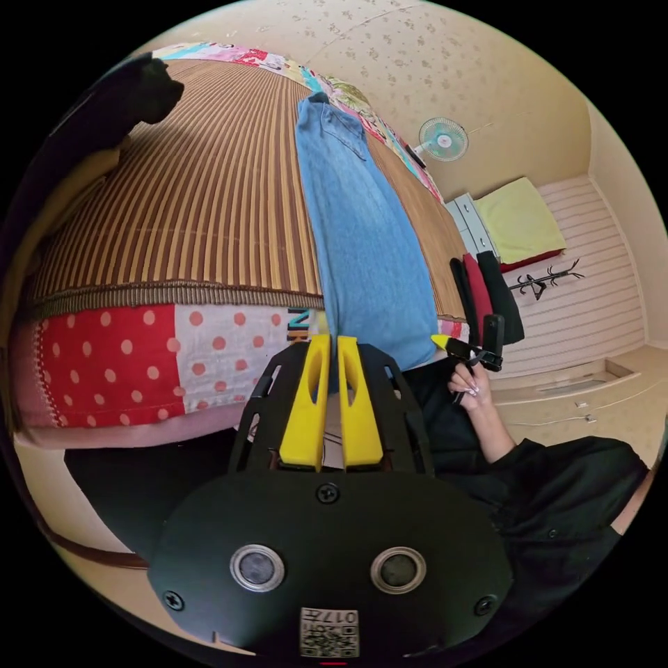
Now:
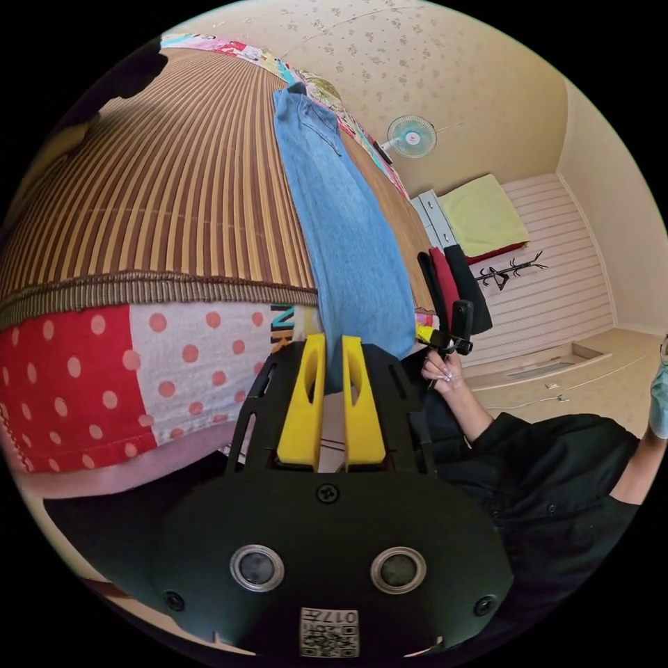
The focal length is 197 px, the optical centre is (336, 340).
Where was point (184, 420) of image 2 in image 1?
[209, 395]
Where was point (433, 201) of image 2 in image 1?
[469, 204]
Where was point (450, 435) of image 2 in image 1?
[465, 446]
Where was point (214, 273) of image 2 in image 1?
[242, 282]
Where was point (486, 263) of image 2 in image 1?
[523, 270]
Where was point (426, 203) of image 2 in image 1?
[462, 207]
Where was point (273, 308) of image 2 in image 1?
[290, 311]
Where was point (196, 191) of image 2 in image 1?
[226, 212]
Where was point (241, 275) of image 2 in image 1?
[264, 284]
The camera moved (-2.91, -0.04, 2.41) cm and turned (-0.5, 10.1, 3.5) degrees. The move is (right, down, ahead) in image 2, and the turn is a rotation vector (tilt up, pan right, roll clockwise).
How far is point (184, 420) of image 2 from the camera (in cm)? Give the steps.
Same point in image 1: (209, 395)
Lens distortion: too large to triangulate
Estimated depth ≈ 10.7 cm
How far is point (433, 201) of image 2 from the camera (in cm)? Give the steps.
Same point in image 1: (469, 204)
Lens distortion: too large to triangulate
Estimated depth ≈ 203.5 cm
